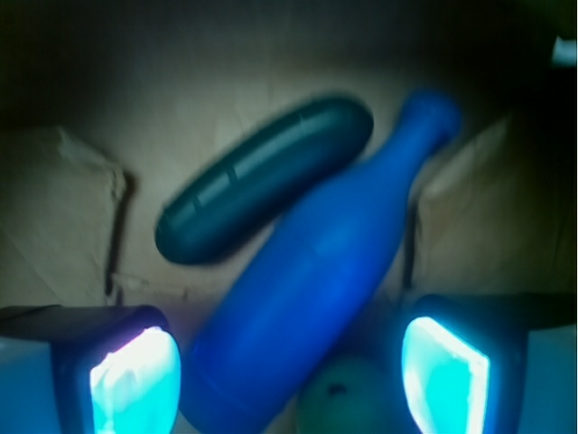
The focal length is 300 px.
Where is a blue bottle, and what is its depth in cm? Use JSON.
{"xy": [311, 281], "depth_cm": 7.4}
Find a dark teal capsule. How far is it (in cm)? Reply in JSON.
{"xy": [263, 176], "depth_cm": 8.1}
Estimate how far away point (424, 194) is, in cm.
9.0
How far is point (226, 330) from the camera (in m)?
0.077
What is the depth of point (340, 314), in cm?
7.5
